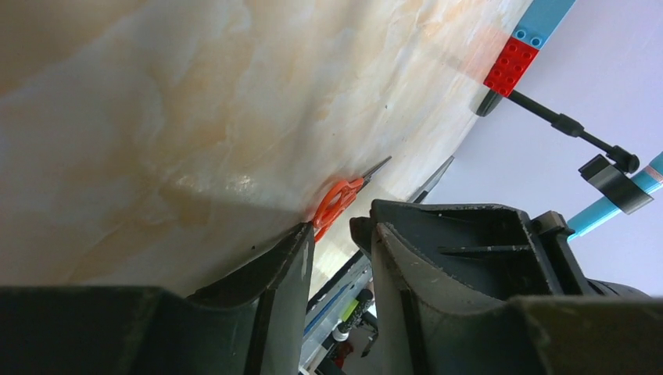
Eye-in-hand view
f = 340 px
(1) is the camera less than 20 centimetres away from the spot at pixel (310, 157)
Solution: Yes.
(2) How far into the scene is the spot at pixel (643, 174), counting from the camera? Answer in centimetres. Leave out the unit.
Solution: 50.2
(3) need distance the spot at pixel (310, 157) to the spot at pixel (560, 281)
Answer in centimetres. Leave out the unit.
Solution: 14.3
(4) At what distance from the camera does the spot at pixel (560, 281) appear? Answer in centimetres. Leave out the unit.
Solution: 16.6
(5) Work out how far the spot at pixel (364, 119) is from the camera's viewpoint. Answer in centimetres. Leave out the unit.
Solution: 13.0
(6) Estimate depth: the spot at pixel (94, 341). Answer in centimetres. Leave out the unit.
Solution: 3.0
